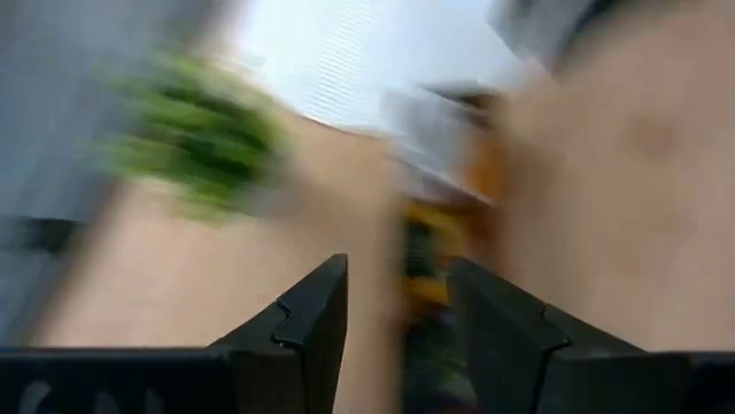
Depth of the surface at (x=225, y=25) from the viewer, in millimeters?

Estimated at 454 millimeters.

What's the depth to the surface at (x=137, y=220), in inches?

It's roughly 16.9 inches from the lens.

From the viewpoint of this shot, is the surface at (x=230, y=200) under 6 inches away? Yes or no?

No.

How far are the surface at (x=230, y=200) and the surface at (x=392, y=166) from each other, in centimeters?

Looks like 16.0 centimeters.

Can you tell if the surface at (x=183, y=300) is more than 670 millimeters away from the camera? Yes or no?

No.

